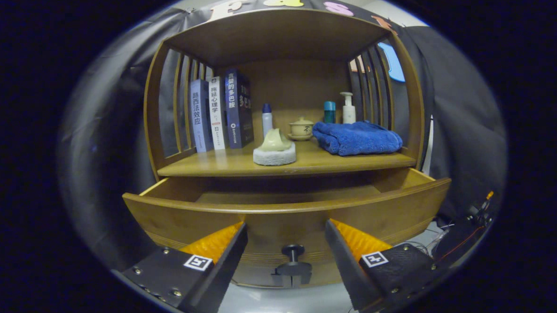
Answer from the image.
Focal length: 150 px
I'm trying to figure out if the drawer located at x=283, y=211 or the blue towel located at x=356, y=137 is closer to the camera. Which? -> Looks like the drawer.
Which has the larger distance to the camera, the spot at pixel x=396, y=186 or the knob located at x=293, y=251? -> The spot at pixel x=396, y=186, it's more distant.
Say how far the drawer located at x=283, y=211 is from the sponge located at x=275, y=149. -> Roughly 0.133 metres.
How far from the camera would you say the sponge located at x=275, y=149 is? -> Roughly 0.245 metres from the viewpoint.
